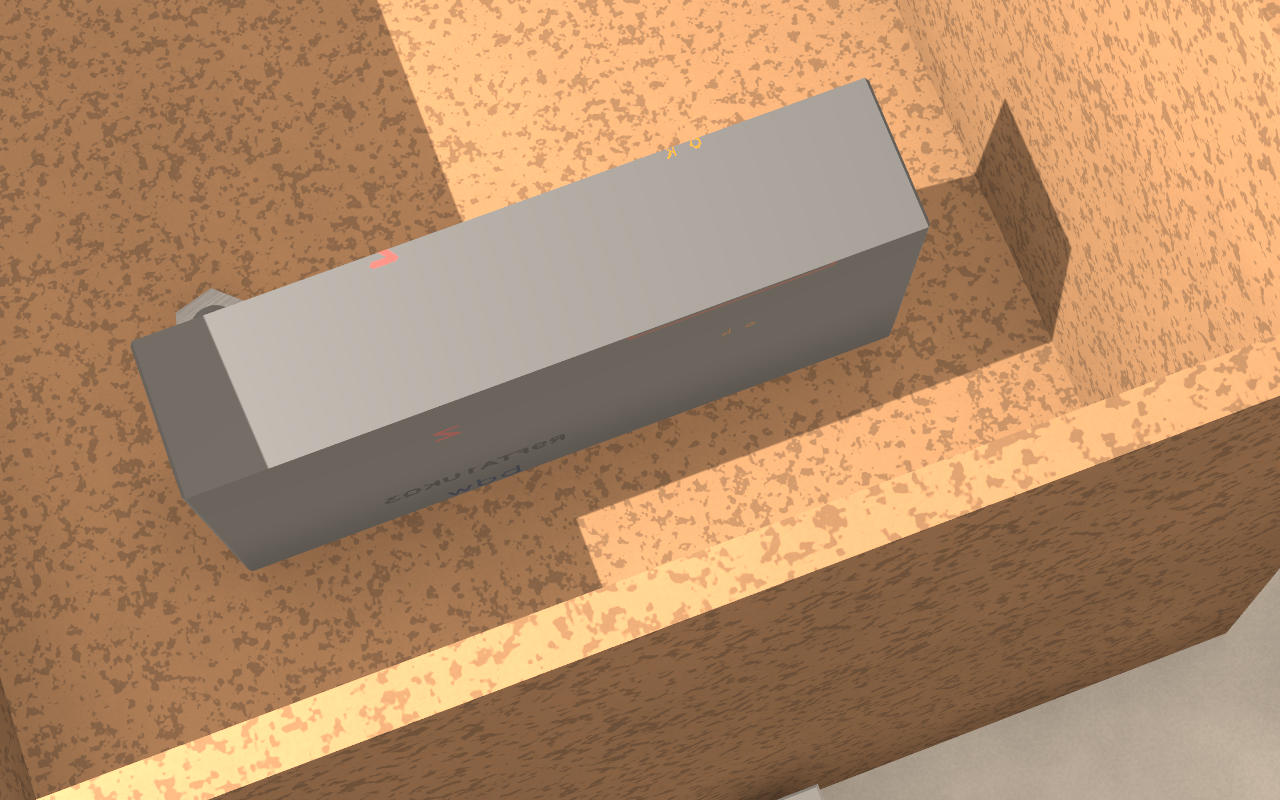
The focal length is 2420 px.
**How far off is the surface at (929,713) from whoever took this picture?
(A) 80.0 cm
(B) 37.7 cm
(C) 54.9 cm**
C

**Using depth, how far is the box at (537,327) from the surface at (503,354)? (in centimeters)**
1.0 cm.

**How far back from the lens is the box at (537,327)?
(A) 26.3 cm
(B) 6.4 cm
(C) 53.4 cm
(D) 13.0 cm**
C

**Judging by depth only, is the surface at (231,581) nearer to the viewer than the surface at (503,354)?
(A) Yes
(B) No**
B

